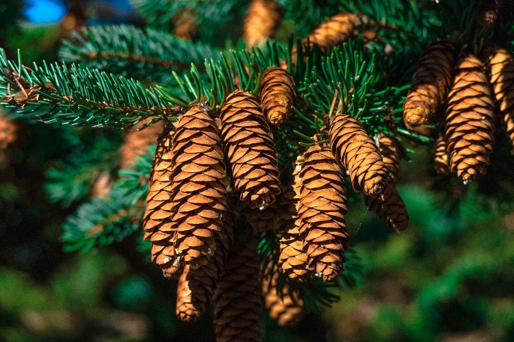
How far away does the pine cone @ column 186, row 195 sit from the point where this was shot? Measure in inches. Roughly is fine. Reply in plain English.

The pine cone @ column 186, row 195 appears at a camera distance of 13 inches.

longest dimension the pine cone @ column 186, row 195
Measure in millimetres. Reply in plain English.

The real-world length of the pine cone @ column 186, row 195 comes to approximately 88 millimetres.

